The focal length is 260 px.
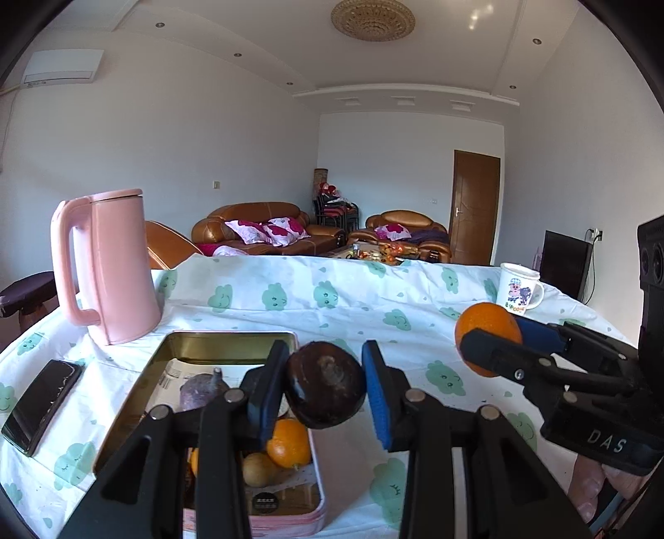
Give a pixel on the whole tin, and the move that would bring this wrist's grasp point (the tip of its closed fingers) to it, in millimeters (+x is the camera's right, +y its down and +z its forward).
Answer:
(233,338), offset (-101, 26, 133)

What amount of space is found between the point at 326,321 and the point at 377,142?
464.3 centimetres

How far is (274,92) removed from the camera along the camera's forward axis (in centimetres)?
304.4

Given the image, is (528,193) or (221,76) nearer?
(221,76)

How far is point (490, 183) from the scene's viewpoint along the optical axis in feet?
11.367

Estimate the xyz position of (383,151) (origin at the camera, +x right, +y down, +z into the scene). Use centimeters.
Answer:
(106.7, -241.3, 408.2)

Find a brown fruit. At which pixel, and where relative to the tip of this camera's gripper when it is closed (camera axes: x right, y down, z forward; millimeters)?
(258, 469), offset (-44, 89, 2)

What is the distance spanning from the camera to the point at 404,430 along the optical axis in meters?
0.066

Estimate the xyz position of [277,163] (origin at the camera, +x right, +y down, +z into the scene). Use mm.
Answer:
(-732, -1870, 3590)

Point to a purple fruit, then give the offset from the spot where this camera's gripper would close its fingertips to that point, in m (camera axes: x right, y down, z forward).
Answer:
(201,390), offset (-0.097, 0.049, 0.041)

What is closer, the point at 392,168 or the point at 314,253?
the point at 314,253

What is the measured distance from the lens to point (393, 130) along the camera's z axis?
3899 mm

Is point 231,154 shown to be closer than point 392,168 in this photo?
Yes

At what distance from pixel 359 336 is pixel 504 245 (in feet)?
13.929

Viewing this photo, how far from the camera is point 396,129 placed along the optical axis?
3874mm

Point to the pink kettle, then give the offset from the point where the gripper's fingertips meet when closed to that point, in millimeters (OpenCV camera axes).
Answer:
(110, 265), offset (-288, -59, 120)

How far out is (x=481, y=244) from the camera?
149.47 inches

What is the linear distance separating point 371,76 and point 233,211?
2.789m

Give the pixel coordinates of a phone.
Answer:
(42, 400)

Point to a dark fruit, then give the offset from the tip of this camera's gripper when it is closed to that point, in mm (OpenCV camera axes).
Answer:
[326, 390], offset (1, 7, -38)

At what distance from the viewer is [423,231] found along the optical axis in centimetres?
360.5

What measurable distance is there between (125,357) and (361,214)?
458.3 centimetres

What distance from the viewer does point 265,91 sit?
286.8 centimetres
